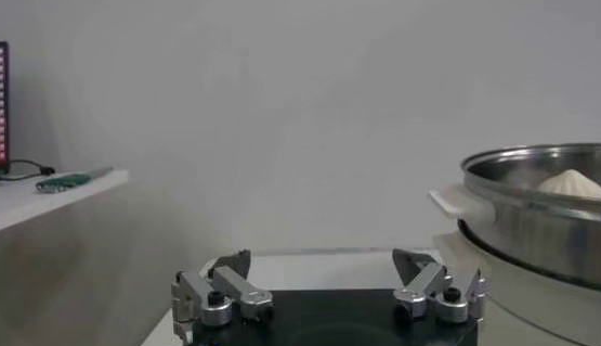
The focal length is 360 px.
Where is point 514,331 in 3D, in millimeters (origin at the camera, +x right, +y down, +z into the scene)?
(210, 154, 342)

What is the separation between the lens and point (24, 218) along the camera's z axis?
0.439 m

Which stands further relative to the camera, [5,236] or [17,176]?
[5,236]

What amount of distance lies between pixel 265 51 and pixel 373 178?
316 millimetres

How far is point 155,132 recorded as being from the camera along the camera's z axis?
0.724 meters

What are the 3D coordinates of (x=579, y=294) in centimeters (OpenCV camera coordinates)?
(22.6, 9.8, 28.2)

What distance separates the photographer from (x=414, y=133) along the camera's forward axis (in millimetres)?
669

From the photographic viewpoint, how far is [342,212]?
717 millimetres

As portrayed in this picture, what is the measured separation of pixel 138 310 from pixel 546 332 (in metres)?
0.799

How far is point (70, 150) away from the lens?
0.753 m

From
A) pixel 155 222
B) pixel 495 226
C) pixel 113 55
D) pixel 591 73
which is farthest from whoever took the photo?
pixel 155 222

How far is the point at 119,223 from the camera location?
0.776 m

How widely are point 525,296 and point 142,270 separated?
0.741 metres

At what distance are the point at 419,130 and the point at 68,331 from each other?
92.4 cm

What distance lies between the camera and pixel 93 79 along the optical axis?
0.715 metres

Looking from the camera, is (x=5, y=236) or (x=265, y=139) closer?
(x=265, y=139)

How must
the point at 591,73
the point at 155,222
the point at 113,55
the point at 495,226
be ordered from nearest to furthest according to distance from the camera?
the point at 495,226 → the point at 591,73 → the point at 113,55 → the point at 155,222

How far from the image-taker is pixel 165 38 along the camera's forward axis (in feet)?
2.242

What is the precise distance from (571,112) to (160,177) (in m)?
0.795

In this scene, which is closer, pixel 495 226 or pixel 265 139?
pixel 495 226

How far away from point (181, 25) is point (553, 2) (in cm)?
66.4

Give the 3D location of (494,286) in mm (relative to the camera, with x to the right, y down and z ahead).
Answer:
(195, 114, 353)

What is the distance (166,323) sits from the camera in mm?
532
